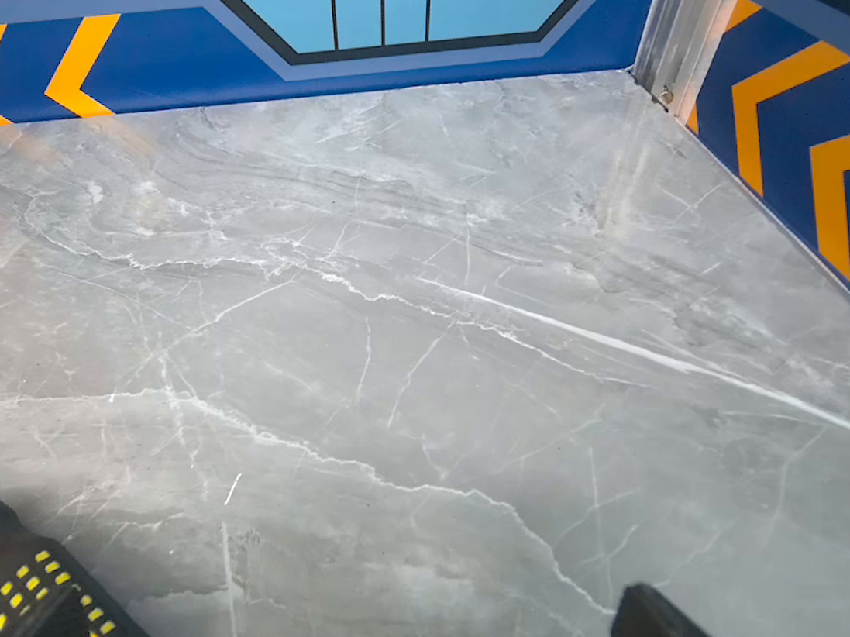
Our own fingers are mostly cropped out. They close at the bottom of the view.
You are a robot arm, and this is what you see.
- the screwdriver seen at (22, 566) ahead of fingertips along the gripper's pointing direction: 45 mm
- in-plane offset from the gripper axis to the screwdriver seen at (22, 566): 98 mm to the left; 42 mm down
